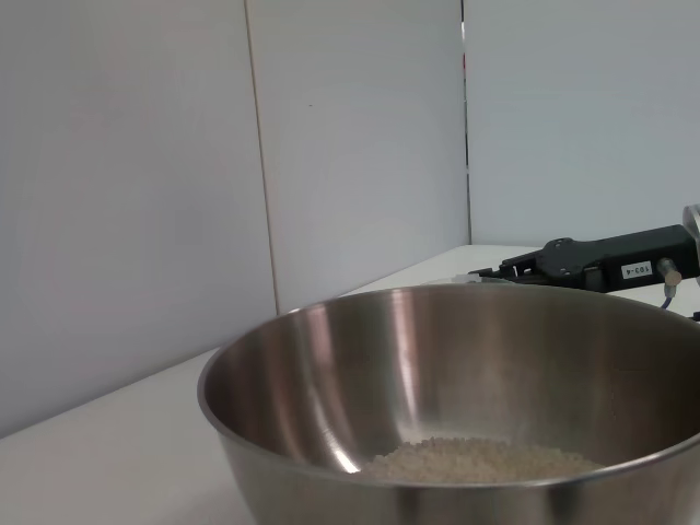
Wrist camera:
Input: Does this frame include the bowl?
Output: yes
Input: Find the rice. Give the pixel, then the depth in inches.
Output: (471, 462), 14.0 inches
